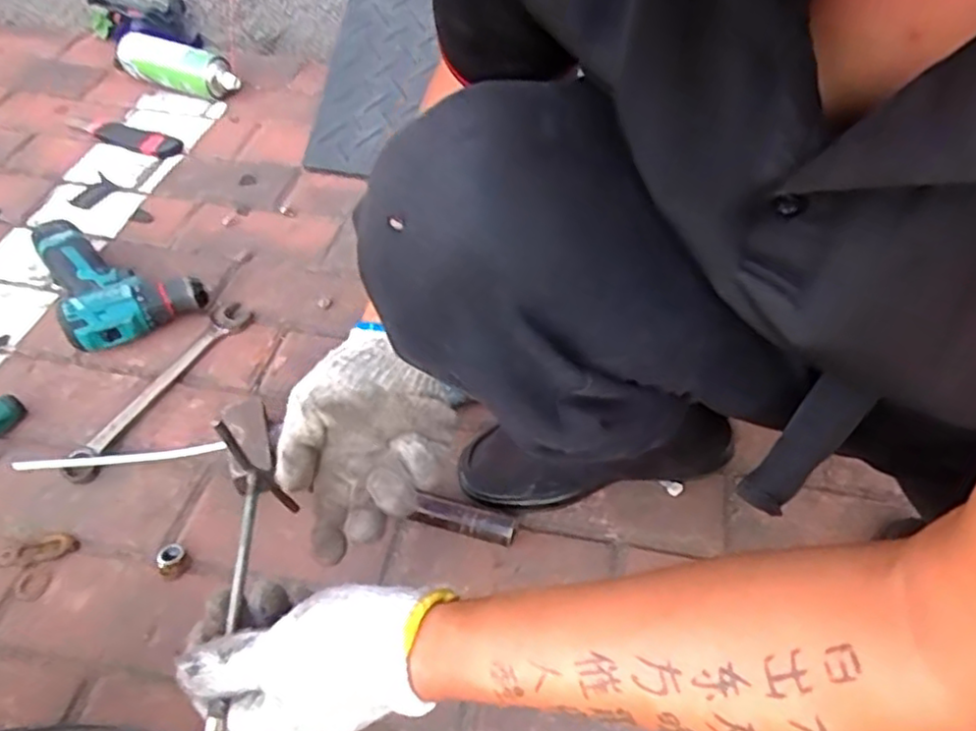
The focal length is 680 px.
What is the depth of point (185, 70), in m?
0.978
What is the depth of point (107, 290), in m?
0.724
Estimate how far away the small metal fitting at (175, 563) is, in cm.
58.8
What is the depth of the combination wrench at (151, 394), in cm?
69.6
